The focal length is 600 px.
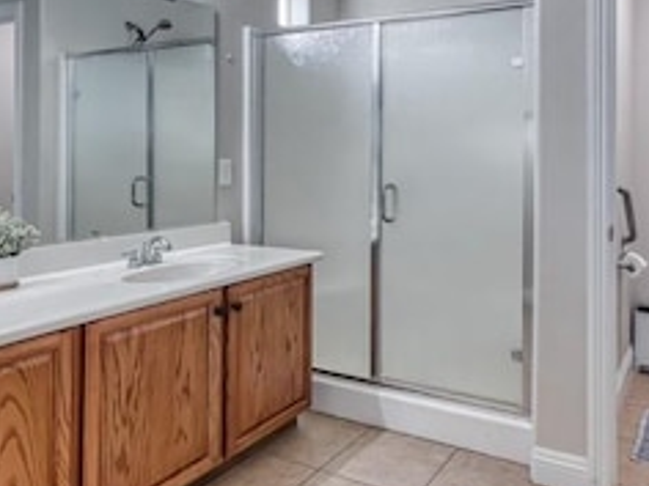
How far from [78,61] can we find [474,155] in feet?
5.34

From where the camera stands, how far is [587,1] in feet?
6.08

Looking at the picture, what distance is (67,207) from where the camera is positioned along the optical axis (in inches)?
93.8

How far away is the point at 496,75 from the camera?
7.82 feet

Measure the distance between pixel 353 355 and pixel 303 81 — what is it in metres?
1.37

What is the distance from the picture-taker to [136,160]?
262 centimetres

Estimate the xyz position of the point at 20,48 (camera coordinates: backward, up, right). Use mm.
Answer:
(-2153, 706, -1018)

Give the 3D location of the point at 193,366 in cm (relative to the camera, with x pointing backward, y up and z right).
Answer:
(-220, -38, -40)

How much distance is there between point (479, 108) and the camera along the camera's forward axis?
8.05 feet

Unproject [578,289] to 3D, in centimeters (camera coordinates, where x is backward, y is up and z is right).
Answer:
(-207, -15, 93)

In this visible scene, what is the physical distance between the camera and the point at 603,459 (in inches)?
83.3

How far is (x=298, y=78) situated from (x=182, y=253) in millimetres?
1004

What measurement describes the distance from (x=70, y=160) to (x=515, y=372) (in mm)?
1953

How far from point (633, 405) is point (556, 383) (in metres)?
0.96

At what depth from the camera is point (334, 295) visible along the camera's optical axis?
10.00ft

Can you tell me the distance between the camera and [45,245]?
2325 mm

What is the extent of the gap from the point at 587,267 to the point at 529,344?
0.53 m

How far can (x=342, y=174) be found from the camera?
114 inches
